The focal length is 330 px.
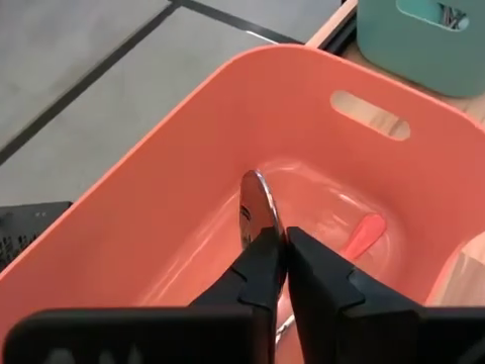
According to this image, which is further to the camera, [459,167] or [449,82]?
[449,82]

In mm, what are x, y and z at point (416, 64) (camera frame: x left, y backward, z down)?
(-173, -319, -116)

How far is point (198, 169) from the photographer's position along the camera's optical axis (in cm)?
24.5

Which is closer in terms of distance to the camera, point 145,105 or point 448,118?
point 448,118

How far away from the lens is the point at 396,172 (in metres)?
0.240

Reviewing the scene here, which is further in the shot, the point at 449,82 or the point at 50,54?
the point at 50,54

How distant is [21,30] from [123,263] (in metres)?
2.167

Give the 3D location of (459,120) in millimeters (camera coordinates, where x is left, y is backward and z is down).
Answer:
(-124, -183, -35)

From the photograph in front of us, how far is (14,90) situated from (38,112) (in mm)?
235

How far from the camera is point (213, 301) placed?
0.060 metres

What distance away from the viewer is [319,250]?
8.5 centimetres

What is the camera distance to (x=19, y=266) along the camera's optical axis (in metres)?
0.168

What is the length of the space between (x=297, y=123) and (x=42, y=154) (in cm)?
144.1

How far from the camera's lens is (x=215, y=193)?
27.9 cm

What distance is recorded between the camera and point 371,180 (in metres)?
0.265

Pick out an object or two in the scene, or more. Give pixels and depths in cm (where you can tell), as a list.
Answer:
- teal bin (451,31): 27.0 cm
- orange-handled spoon (365,235): 27.0 cm
- orange bin (410,182): 23.5 cm
- shiny bowl (253,203)

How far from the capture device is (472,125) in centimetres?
17.8

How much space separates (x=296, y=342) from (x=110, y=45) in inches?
71.16
